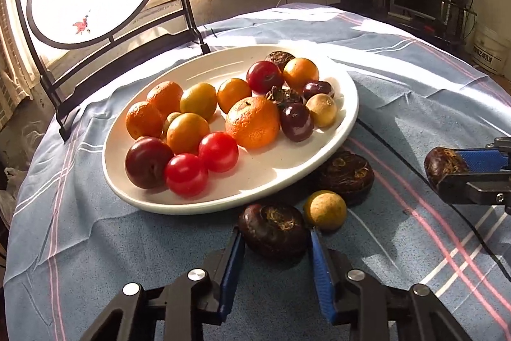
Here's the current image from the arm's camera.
Measured across, the orange at <253, 120> comes to 0.04 m.
Going straight from the red fruit at <219, 148> to the white oval plate at <267, 171> covers 0.04 m.
Measured from the camera, the farther of the dark stand at <103, 73> and the white oval plate is the dark stand.
The distance from the camera to the orange at <253, 120> is 0.16 m.
